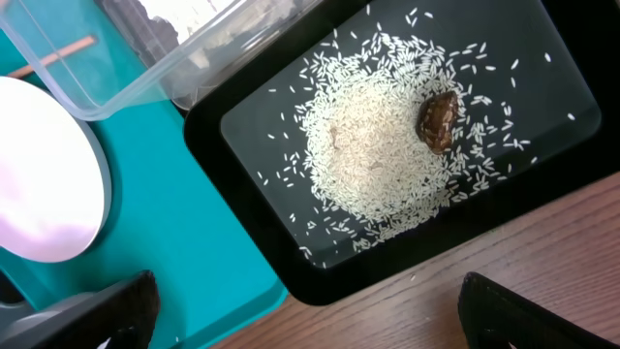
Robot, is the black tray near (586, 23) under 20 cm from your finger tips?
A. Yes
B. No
B. No
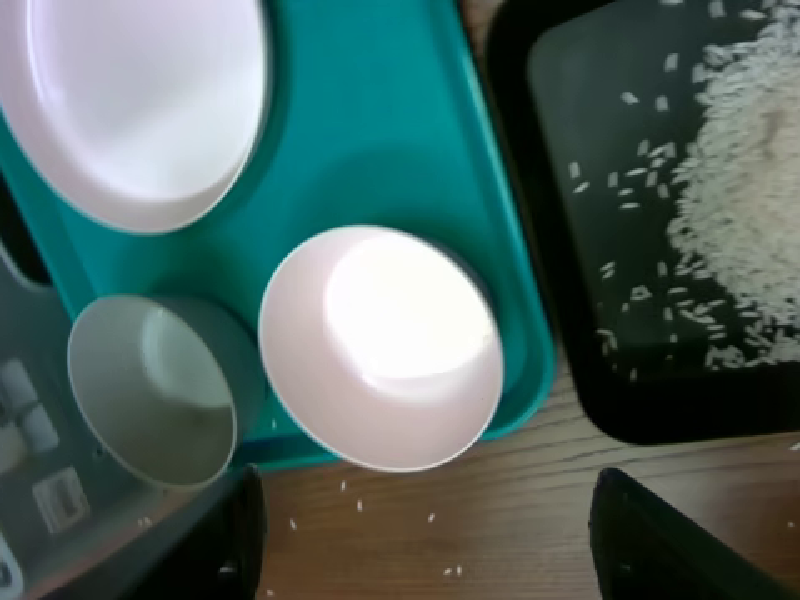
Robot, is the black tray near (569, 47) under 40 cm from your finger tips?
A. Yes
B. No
A. Yes
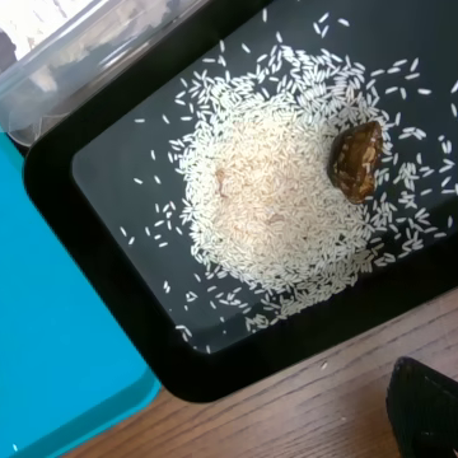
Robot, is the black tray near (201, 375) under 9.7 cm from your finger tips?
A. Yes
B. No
B. No
